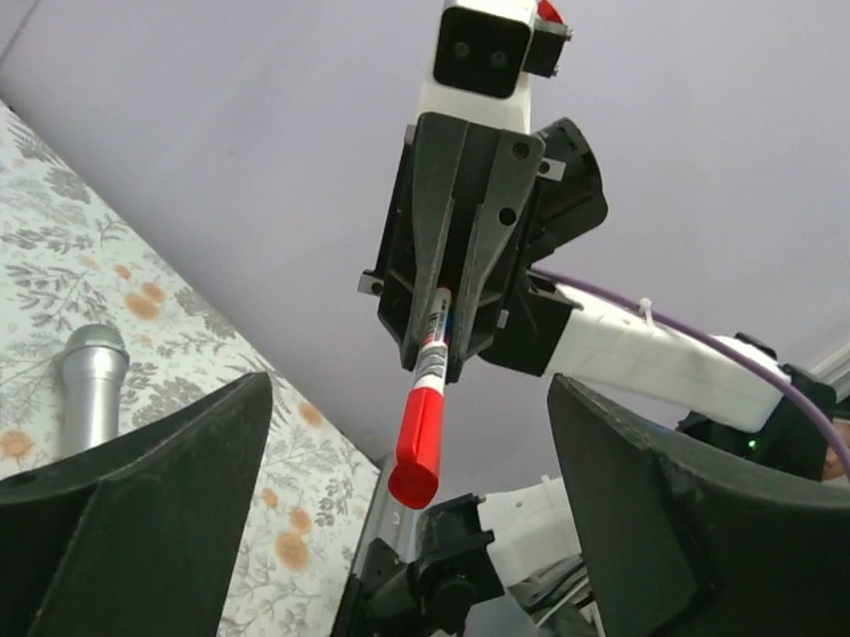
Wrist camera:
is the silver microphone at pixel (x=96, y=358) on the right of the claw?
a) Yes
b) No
b
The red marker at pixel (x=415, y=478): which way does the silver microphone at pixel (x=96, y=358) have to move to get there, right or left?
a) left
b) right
b
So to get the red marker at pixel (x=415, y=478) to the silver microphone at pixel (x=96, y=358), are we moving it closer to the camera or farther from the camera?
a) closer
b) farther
b
